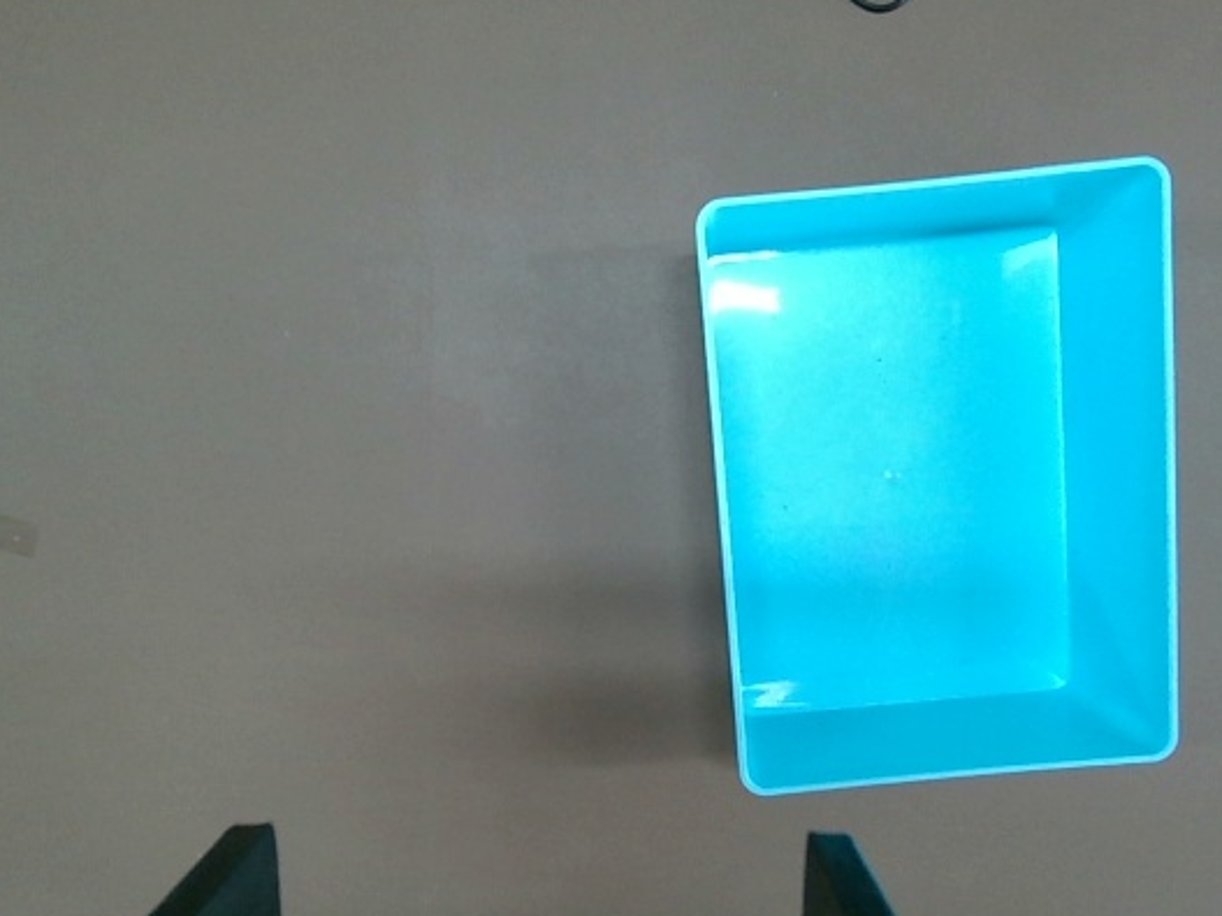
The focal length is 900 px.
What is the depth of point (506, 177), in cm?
55.2
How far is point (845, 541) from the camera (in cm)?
57.4
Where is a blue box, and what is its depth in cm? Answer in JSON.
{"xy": [940, 355], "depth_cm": 56.0}
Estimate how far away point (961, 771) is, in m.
0.49
